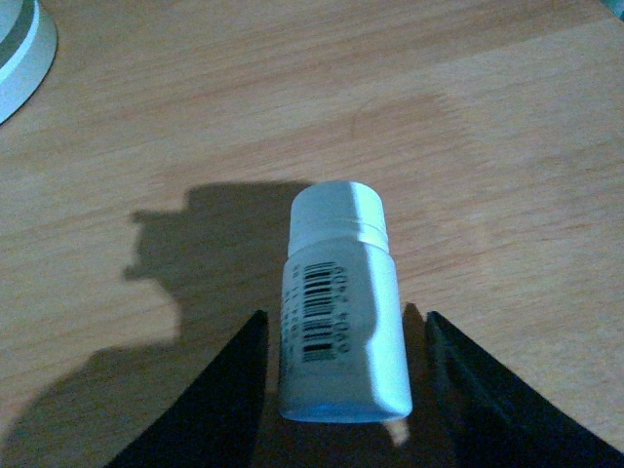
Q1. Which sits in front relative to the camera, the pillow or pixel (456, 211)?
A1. I'd need a view that shows the pillow, and this one doesn't.

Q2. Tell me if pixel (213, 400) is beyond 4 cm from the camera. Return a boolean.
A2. True

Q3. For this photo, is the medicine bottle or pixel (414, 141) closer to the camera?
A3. That would be the medicine bottle.

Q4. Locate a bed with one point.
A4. I can't see the bed here.

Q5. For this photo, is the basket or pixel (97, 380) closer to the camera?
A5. This photo doesn't show any basket.

